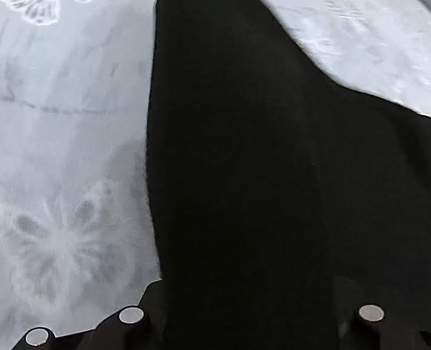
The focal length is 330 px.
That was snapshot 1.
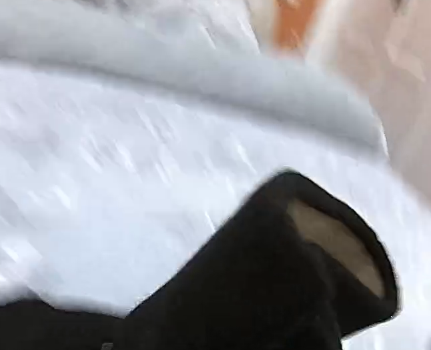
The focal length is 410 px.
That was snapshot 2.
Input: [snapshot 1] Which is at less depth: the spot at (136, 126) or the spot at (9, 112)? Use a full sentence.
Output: The nearer to the camera, of the spot at (136, 126) and the spot at (9, 112), is the spot at (9, 112).
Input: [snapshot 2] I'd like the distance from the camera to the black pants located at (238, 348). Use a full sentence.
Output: The black pants located at (238, 348) appear at a camera distance of 6.5 centimeters.
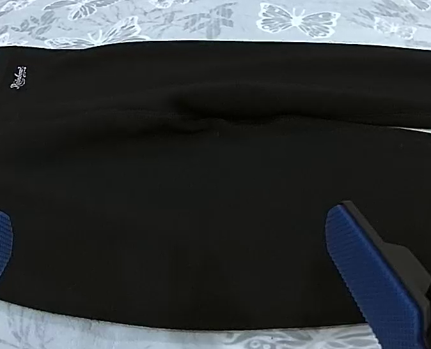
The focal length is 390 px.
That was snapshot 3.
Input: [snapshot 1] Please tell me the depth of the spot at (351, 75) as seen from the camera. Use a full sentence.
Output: From the lens, the spot at (351, 75) is about 32.0 centimeters away.
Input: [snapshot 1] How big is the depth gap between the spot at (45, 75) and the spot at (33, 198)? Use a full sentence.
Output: The distance from the camera to the spot at (45, 75) exceeds that to the spot at (33, 198) by 2.7 centimeters.
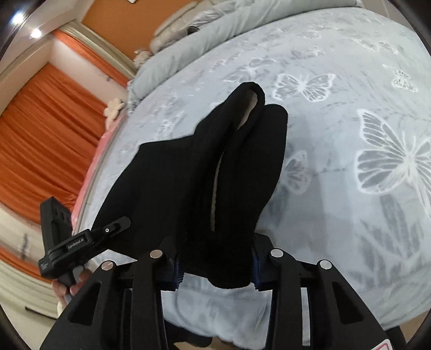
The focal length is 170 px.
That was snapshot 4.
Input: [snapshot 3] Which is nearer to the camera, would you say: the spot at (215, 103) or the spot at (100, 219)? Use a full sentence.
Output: Weighing the spot at (215, 103) against the spot at (100, 219) for camera distance, the nearer is the spot at (100, 219).
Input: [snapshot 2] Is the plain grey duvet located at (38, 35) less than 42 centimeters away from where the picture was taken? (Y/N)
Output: N
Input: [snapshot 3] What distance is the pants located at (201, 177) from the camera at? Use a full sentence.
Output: As far as I can tell, the pants located at (201, 177) are 32.8 centimeters from the camera.
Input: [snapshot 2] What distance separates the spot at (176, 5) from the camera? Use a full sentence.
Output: Along the camera's viewing axis, the spot at (176, 5) is 132.1 centimeters out.
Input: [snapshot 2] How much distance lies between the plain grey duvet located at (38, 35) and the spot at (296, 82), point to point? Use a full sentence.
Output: The 3D distance between the plain grey duvet located at (38, 35) and the spot at (296, 82) comes to 65.4 centimeters.
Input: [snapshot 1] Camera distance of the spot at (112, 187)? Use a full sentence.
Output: The estimated depth of the spot at (112, 187) from the camera is 16.2 centimeters.
